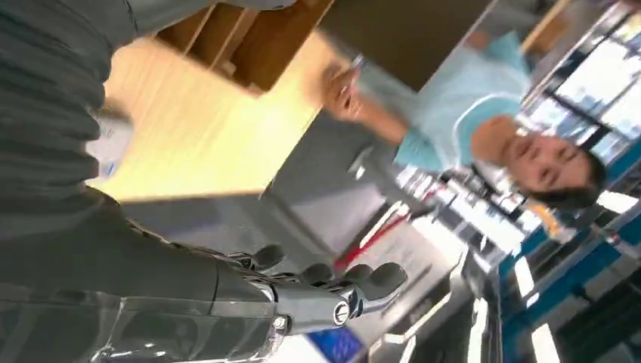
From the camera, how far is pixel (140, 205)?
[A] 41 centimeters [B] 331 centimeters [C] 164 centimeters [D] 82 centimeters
C
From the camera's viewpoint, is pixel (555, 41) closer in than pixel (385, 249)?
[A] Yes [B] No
A
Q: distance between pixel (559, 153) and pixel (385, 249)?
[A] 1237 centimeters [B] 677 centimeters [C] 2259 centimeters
B
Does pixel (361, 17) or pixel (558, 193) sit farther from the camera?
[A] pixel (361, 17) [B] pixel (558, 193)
B
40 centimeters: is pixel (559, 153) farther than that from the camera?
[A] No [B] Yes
B
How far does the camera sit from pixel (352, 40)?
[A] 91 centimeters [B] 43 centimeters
B
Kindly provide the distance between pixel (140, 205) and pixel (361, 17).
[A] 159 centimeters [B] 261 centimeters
A
